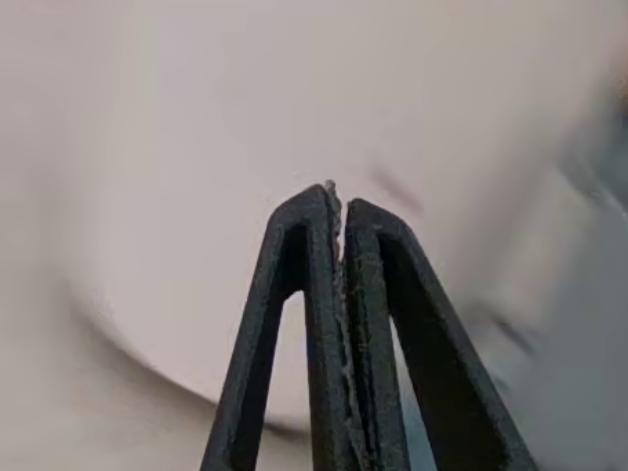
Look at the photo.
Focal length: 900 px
How far does the camera sit from pixel (x=95, y=406)?
About 38.2 centimetres from the camera.
Identify whichever of pixel (x=446, y=129) and pixel (x=29, y=142) lies farther from the camera.
The farther one is pixel (x=29, y=142).
Roughly how far is pixel (x=446, y=129) from pixel (x=140, y=66) in the actual scene?
11.2 centimetres
Please estimate how far pixel (x=95, y=406) lies from pixel (x=29, y=142).
Around 20.8 centimetres, point to point.
What distance is pixel (x=512, y=174) from the camera at?
I'd estimate 33.6 centimetres.
If I drew a straight line from pixel (x=512, y=174) to pixel (x=367, y=156), how long would it be?
About 5.8 centimetres.
Pixel (x=595, y=200) is less than 70 centimetres from camera, true?
Yes.
